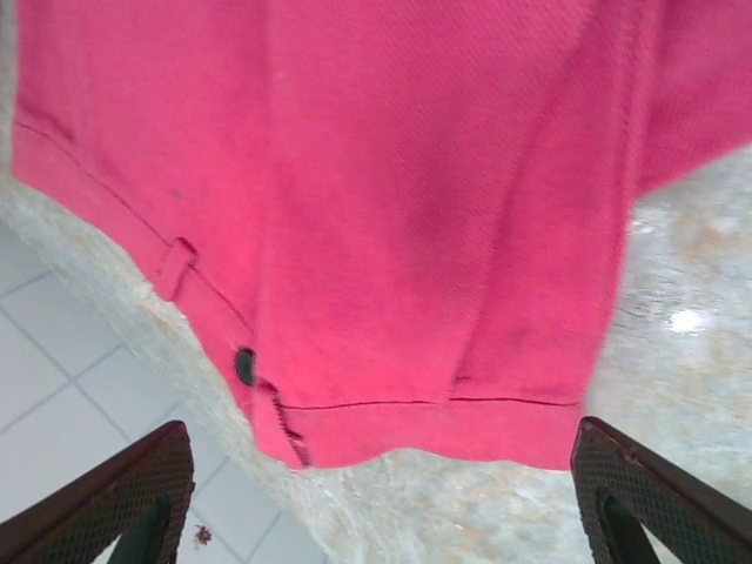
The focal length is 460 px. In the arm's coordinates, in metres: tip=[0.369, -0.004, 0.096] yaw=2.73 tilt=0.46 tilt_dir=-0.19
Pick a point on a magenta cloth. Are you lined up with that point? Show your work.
Magenta cloth: pixel (377, 196)
Going straight down, the gripper lands at: (470, 292)
Offset right in the picture ≈ -0.031 m
Offset up in the picture ≈ 0.027 m
Picture right, in the arm's axes = (cos(yaw), sin(yaw)) = (cos(2.73), sin(2.73)) = (-0.916, 0.400)
Picture up, in the arm's axes = (-sin(yaw), cos(yaw)) = (-0.400, -0.916)
Move = offset right · picture right + offset up · picture up = -0.031 · (-0.916, 0.400) + 0.027 · (-0.400, -0.916) = (0.018, -0.037) m
New position = tip + move = (0.369, -0.004) + (0.018, -0.037) = (0.387, -0.041) m
Distance to move = √(0.018² + (-0.037)²) = 0.041 m
Lined up (within 0.02 m)? 0.041 ≥ 0.02, so no
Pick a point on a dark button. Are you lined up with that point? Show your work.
Dark button: pixel (243, 357)
Going straight down, the gripper lands at: (470, 292)
Offset right in the picture ≈ -0.125 m
Offset up in the picture ≈ -0.087 m
Picture right, in the arm's axes = (cos(yaw), sin(yaw)) = (cos(2.73), sin(2.73)) = (-0.916, 0.400)
Picture up, in the arm's axes = (-sin(yaw), cos(yaw)) = (-0.400, -0.916)
Move = offset right · picture right + offset up · picture up = -0.125 · (-0.916, 0.400) + (-0.087) · (-0.400, -0.916) = (0.149, 0.030) m
New position = tip + move = (0.369, -0.004) + (0.149, 0.030) = (0.518, 0.026) m
Distance to move = √(0.149² + 0.030²) = 0.152 m
Lined up (within 0.02 m)? 0.152 ≥ 0.02, so no
